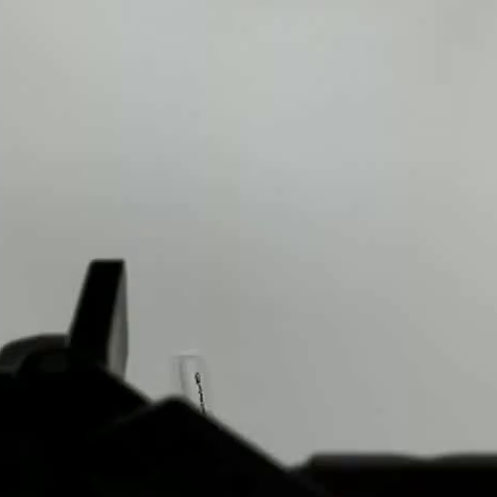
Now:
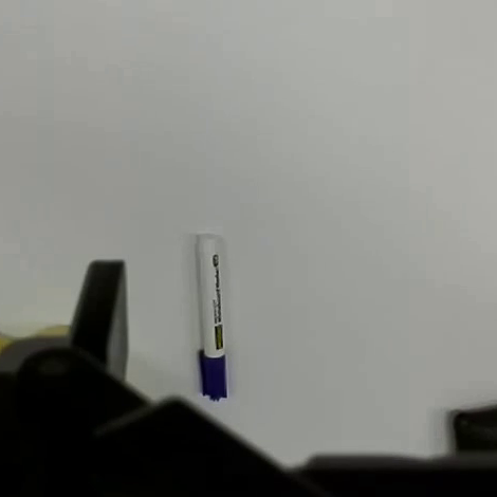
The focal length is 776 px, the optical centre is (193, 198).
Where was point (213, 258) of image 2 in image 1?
[195, 376]
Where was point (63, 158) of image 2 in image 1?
[58, 300]
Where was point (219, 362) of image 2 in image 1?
hidden
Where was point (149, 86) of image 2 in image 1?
[127, 233]
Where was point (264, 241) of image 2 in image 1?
[239, 356]
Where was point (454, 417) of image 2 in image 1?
out of view
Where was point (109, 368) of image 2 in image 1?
on the gripper
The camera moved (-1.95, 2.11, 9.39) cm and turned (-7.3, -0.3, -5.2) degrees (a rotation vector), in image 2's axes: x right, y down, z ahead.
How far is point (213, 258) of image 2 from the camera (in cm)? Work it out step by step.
In image 1: (195, 376)
Lens distortion: small
Without the rotation = (195, 376) rotated by (7.3, 0.3, 5.2) degrees = (188, 274)
Disparity in x = 188 - 213 = -25 px
Pixels from centre = 188 - 193 = -5 px
Depth = (focal length · move right - pixels from centre · move ahead) / disparity = (776 · (-1.95) - (-5) · 9.39) / (-25) = (-1513.2 - (-46.95)) / (-25) = -1466.25 / (-25) = 58.6 cm
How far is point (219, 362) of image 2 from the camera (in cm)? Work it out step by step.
In image 1: hidden, so can't triangulate
Depth by eye ≈ 58.8 cm
